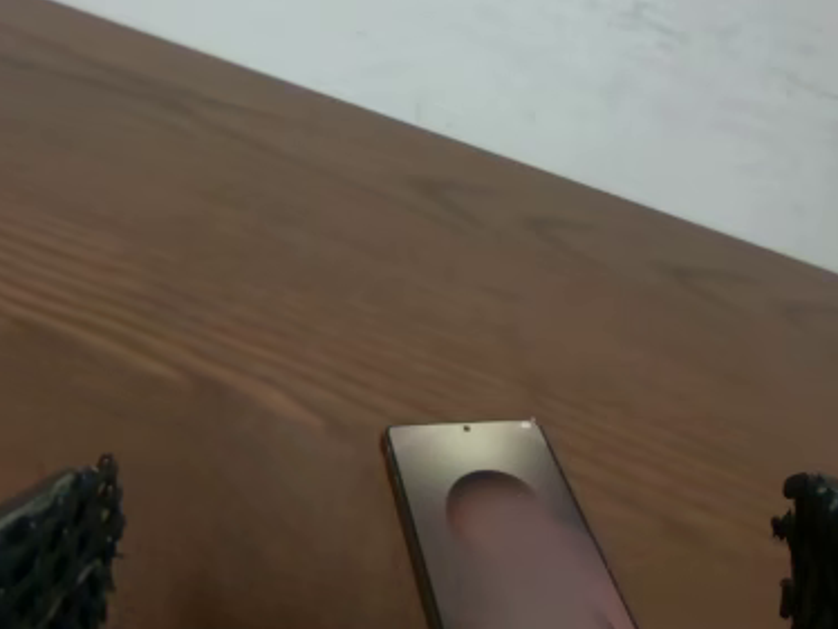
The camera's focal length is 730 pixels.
[INFO] fingertip distance (the phone at [498, 547]): 7.9 inches.
